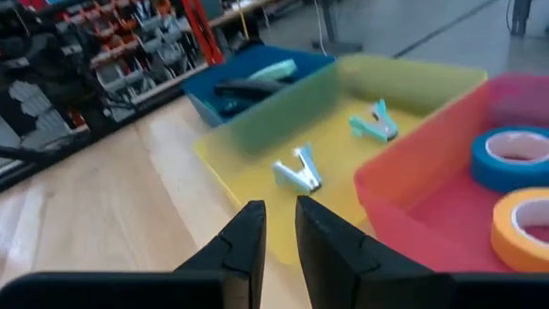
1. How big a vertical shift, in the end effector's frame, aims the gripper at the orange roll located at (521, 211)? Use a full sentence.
In gripper coordinates, the vertical delta from the gripper's pointing axis to the orange roll located at (521, 211) is 5.0cm down.
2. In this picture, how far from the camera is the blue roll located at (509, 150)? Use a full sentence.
The distance between the lens and the blue roll located at (509, 150) is 26.2cm.
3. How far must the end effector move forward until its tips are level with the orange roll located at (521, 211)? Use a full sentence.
Projected onto the approach axis, the distance from the fingertips to the orange roll located at (521, 211) comes to 8.1cm.
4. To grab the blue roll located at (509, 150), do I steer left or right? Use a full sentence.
To center on the blue roll located at (509, 150), the arm must translate right.
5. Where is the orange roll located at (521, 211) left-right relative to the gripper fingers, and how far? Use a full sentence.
The left/right gap between the gripper fingers and the orange roll located at (521, 211) measures 17.2cm to the right.
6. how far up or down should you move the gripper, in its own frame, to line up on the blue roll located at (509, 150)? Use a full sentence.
The up/down move of the end effector in its own frame that lines it up with the blue roll located at (509, 150) is 3.2cm down.
